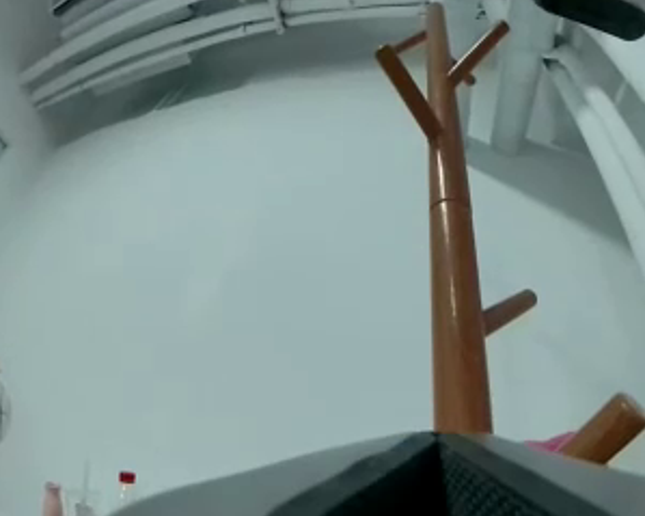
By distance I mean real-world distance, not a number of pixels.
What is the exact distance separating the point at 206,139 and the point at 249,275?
27.14 inches

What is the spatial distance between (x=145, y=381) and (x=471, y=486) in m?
0.800

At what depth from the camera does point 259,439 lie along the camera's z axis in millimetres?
585

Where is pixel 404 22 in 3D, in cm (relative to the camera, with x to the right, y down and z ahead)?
(38.3, -138.5, 164.0)

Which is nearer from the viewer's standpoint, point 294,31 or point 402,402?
point 402,402

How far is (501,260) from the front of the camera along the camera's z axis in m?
0.688

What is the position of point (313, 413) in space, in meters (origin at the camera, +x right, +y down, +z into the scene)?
(-0.028, 0.293, 0.591)

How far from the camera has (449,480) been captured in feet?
0.275

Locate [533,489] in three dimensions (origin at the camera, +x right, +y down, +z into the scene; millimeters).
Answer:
(45, 55, 53)

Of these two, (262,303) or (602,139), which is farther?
(262,303)

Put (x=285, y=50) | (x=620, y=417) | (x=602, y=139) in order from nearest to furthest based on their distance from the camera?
1. (x=620, y=417)
2. (x=602, y=139)
3. (x=285, y=50)

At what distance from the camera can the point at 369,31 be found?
1.612 metres

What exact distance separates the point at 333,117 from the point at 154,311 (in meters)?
0.849

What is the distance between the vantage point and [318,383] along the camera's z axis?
624 millimetres

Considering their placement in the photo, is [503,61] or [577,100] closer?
[577,100]

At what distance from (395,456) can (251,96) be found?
1528mm

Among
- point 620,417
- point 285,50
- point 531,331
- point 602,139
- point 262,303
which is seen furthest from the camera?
point 285,50

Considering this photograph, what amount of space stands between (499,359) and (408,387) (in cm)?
19.6

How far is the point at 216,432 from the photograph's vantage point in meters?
0.609

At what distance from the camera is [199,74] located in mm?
1650

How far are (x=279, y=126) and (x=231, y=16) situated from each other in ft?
2.239

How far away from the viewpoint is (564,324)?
0.560 meters

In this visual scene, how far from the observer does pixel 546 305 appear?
596mm
